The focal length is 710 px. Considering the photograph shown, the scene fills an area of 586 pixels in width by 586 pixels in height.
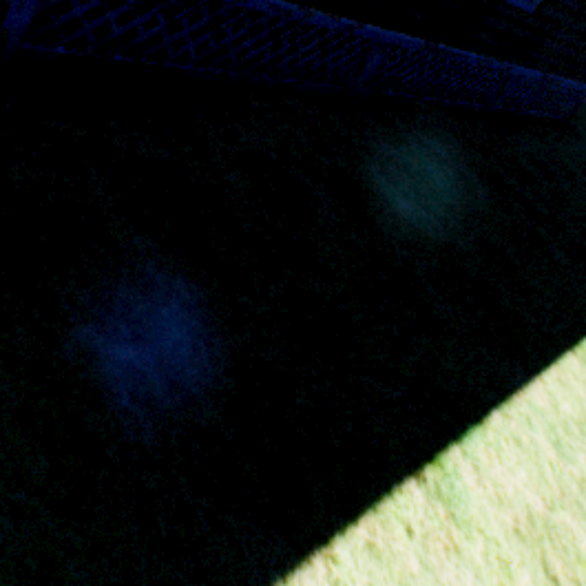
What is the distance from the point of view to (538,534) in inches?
224

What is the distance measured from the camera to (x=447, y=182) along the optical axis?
955 centimetres

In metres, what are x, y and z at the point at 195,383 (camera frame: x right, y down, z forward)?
(-0.61, 0.56, 4.54)

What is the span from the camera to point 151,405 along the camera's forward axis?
4.22 meters

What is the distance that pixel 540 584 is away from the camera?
17.4 feet

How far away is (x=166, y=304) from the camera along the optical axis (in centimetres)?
483

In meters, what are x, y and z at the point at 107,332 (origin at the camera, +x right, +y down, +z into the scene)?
(-1.13, 0.23, 4.37)

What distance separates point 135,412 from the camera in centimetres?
413

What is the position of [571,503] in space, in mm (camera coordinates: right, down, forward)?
(2447, 1815, 6273)

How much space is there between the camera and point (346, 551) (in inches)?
174

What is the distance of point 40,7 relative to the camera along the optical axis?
5.33 metres

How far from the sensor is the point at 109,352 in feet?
14.0
